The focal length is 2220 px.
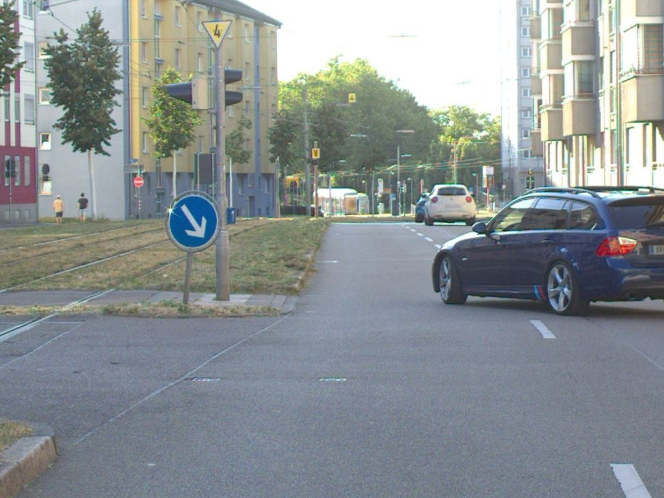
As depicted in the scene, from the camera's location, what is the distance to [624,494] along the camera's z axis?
10718 millimetres

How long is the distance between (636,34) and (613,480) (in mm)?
63857

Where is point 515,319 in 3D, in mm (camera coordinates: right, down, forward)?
(1968, 755, 23871)

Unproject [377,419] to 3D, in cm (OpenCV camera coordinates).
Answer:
(28, 105, 1386)

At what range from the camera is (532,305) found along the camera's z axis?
27.0m

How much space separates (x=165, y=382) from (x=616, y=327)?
765 centimetres

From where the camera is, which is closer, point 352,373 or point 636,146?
point 352,373

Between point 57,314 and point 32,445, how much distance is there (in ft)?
41.4

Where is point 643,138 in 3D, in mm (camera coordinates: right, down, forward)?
(10279, -3629, 73033)

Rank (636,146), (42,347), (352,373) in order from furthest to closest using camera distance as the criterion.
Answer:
(636,146) > (42,347) > (352,373)

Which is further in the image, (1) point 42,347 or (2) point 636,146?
(2) point 636,146

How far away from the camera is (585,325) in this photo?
23027mm

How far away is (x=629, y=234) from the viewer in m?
24.0

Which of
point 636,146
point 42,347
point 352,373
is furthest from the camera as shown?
point 636,146

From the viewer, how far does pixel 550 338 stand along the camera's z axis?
20917 mm

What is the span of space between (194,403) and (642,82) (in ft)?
172

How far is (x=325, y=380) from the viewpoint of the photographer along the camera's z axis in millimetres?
16375

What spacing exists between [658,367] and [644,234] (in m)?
6.23

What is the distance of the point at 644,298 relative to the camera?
24048 mm

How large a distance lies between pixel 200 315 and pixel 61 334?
321 centimetres

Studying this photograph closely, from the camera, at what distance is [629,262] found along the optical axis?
2406cm

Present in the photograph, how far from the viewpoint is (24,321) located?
75.2 feet
